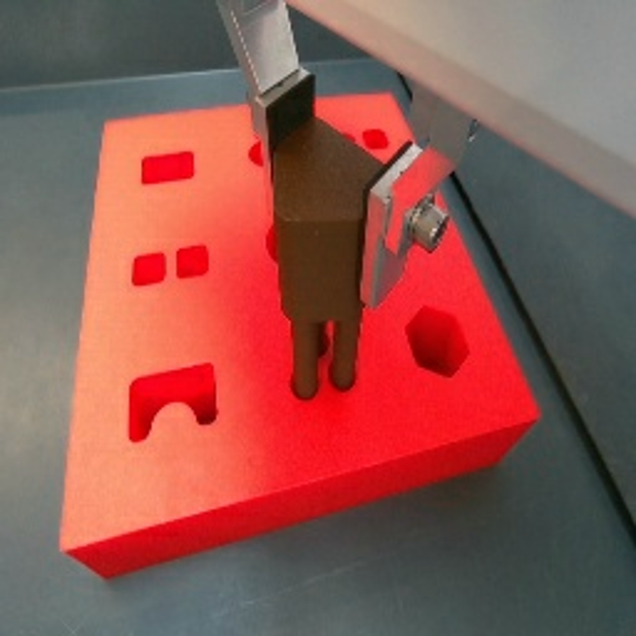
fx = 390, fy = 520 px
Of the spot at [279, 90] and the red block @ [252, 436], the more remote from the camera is the red block @ [252, 436].
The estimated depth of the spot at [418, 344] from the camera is 24.6 centimetres.
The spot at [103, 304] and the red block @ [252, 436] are 10.3 centimetres apart.
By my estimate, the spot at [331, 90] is 41.4 centimetres from the camera.
